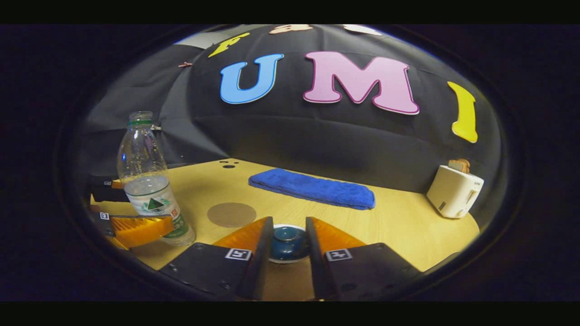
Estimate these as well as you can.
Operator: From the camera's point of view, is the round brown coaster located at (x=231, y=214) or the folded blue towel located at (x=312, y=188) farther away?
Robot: the folded blue towel
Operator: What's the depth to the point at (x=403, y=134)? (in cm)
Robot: 34 centimeters
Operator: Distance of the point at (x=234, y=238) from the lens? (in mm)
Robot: 92 millimeters
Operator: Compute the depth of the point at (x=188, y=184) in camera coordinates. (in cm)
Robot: 36 centimeters
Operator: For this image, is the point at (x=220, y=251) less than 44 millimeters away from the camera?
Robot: nope
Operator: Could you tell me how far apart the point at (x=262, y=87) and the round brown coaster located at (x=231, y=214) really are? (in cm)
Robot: 50 centimeters
